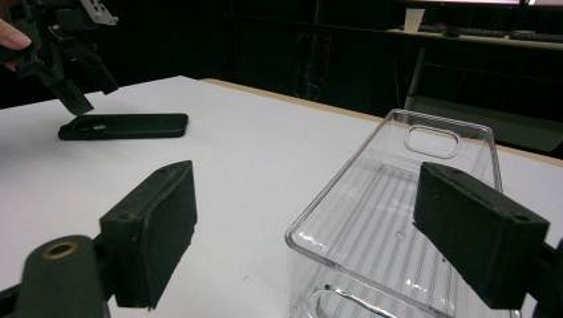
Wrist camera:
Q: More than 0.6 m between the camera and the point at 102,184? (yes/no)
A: No.
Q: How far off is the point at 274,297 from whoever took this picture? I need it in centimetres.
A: The camera is 19.7 cm from the point at 274,297.
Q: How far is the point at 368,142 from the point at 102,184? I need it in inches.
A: I get 10.7 in.
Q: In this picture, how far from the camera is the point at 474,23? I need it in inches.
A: Somewhere near 57.9 in.
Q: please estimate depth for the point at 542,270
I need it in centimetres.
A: It's roughly 6.2 cm from the lens.
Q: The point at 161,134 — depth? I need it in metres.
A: It's 0.404 m away.
